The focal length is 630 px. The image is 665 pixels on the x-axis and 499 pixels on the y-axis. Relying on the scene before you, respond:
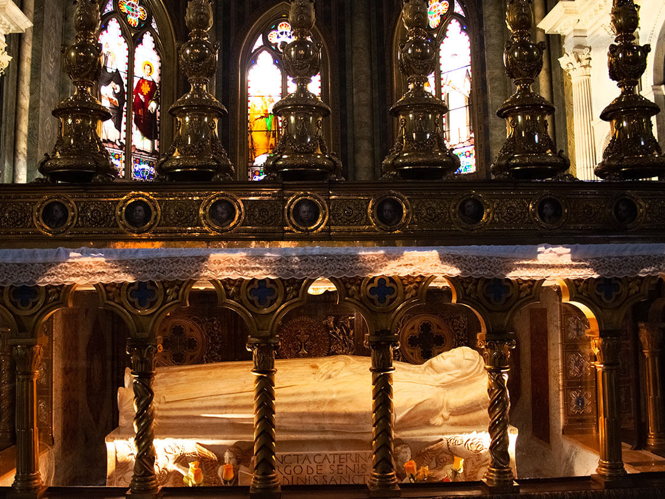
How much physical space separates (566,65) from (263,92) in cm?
609

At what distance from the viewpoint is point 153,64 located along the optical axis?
11891 mm

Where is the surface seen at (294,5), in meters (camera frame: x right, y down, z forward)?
(-0.19, -1.24, 3.20)

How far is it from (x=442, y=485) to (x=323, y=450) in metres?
0.83

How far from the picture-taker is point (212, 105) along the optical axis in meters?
3.14

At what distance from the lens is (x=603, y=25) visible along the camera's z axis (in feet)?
27.3

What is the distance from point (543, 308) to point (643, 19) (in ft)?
16.1

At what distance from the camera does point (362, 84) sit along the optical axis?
11888 millimetres

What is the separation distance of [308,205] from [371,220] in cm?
30

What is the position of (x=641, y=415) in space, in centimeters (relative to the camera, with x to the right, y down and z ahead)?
(187, 101, 388)

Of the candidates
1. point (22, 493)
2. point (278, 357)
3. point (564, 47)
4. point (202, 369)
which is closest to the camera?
point (22, 493)

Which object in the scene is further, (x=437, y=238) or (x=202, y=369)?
(x=202, y=369)

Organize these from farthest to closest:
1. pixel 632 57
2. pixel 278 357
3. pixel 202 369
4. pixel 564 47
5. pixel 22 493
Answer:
pixel 564 47 > pixel 278 357 > pixel 202 369 > pixel 632 57 > pixel 22 493

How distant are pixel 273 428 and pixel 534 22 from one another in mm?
8548

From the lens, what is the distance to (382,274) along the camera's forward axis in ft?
9.14

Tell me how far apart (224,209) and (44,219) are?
836 millimetres

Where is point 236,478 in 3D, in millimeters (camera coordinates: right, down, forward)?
(-539, 1282, 3523)

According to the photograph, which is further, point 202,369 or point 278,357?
point 278,357

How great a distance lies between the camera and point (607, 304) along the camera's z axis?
3.00m

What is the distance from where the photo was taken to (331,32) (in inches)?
487

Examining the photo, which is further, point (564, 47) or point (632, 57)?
point (564, 47)

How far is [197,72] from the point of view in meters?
3.16

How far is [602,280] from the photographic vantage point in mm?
2987
